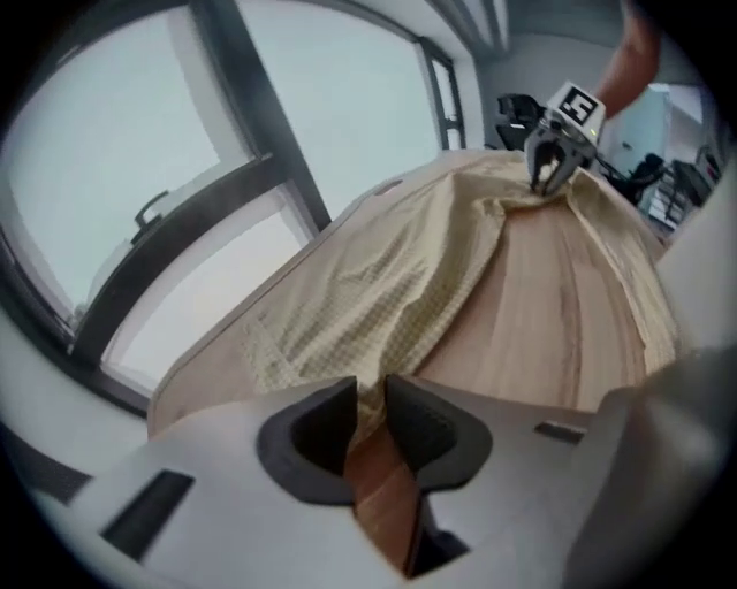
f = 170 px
Assess if the point at (385, 192) is at a larger distance from the camera than the point at (494, 252). Write 1 for yes and 0 for no. 1
Using depth, how far is the point at (380, 259) from the point at (365, 314), in cm? 8.7
how far apart the point at (332, 212) and the point at (306, 296)
I need it in cm. 66.3
